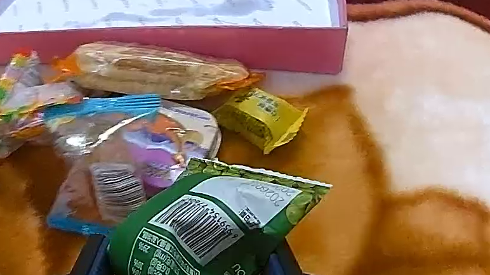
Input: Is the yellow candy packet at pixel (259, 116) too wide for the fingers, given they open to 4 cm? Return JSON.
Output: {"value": false}
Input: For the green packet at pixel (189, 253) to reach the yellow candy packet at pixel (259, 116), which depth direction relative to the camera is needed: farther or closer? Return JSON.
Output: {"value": "farther"}
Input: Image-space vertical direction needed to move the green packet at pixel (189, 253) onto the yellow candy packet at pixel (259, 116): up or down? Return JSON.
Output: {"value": "up"}
